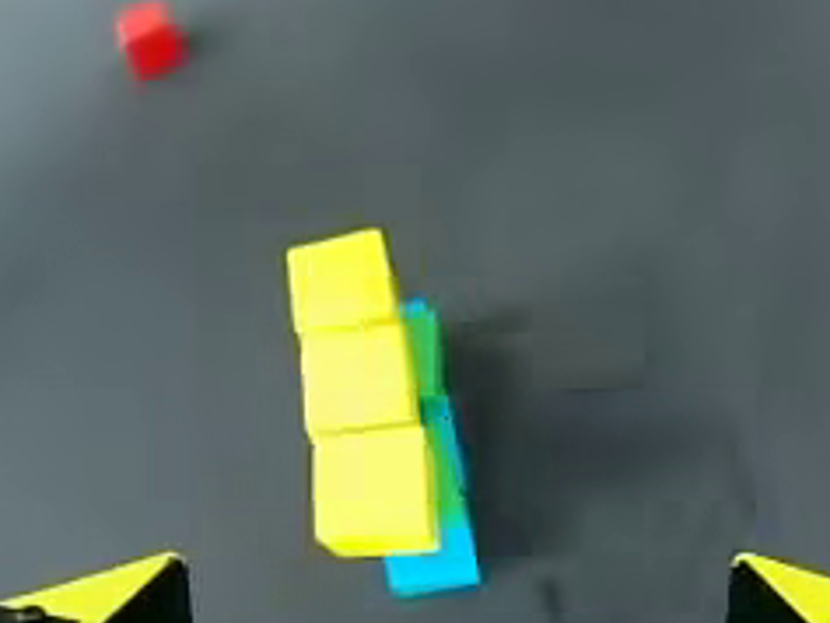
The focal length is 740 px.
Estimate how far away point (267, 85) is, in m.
0.38
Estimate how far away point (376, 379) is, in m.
0.20
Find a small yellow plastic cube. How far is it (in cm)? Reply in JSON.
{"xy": [358, 369], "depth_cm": 20.7}
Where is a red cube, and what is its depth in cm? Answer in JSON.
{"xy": [148, 26], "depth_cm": 37.0}
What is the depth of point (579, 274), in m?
0.32
